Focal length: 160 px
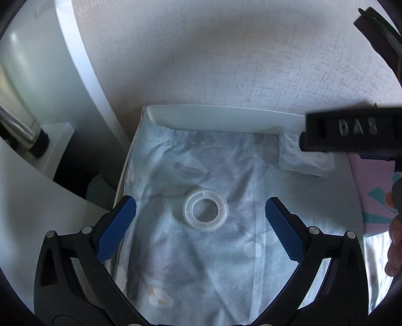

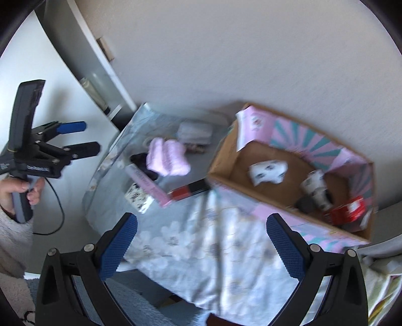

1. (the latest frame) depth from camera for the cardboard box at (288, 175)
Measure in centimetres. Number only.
28.5
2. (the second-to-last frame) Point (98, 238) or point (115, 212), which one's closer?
point (98, 238)
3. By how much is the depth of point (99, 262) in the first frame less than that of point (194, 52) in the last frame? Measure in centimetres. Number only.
16.7
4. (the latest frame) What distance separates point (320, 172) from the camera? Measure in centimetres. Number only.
24.2
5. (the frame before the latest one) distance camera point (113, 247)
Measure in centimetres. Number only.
7.0
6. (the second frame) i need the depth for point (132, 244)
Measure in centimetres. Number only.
28.4
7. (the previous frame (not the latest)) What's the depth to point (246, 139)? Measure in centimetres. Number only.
25.7
